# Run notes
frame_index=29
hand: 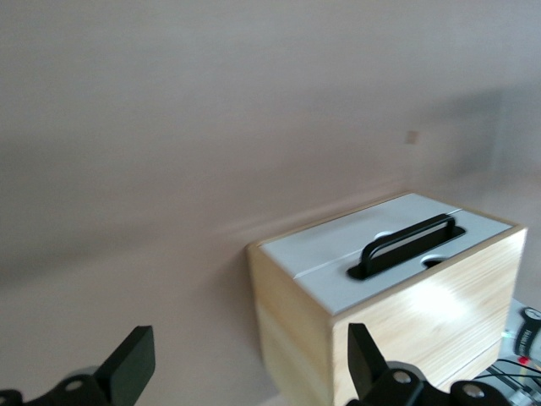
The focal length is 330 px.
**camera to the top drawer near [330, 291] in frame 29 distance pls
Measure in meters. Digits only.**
0.371

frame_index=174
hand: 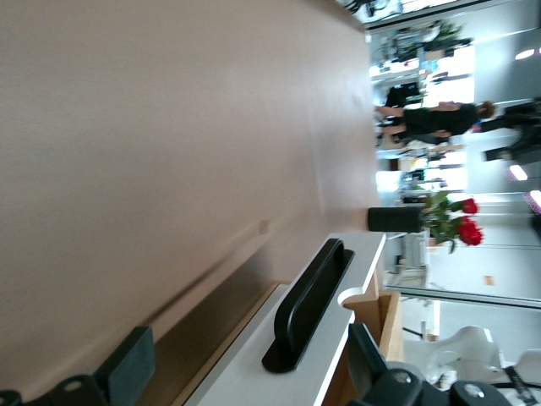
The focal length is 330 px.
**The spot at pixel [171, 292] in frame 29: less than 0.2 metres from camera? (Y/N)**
N

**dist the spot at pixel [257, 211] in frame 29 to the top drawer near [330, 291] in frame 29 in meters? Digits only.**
0.168

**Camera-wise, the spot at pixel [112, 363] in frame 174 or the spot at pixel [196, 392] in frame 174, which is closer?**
spot at pixel [112, 363] in frame 174

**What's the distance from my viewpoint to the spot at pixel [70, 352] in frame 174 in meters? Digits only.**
0.261

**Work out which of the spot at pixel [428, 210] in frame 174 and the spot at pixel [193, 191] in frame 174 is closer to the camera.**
spot at pixel [193, 191] in frame 174

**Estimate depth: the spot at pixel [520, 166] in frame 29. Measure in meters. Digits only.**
0.804

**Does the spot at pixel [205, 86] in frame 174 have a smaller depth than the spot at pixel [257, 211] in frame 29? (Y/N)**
Y

